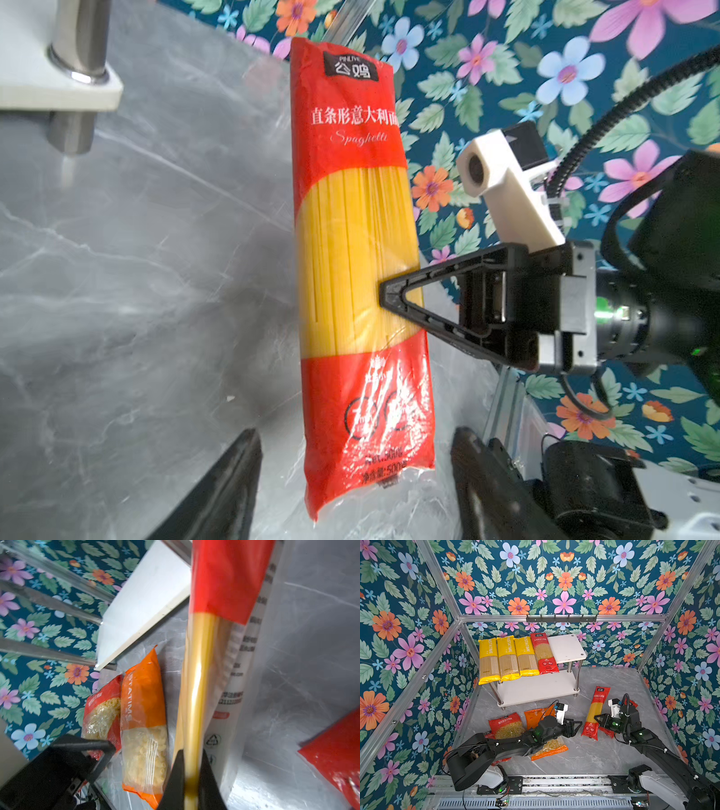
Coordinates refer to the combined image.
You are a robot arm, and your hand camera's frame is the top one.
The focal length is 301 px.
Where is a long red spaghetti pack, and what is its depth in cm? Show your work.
Location: (356, 261)
Edge pixels: (354, 50), (371, 484)
Apparent span = √((371 − 354)² + (484 − 50)²) = 434 px
Actual span ≈ 25.6 cm
Distance = focal length × actual span / apparent span = 301 × 25.6 / 434 = 17.8 cm
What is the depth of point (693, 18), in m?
0.396
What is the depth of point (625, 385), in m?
0.522
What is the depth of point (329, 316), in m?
0.170
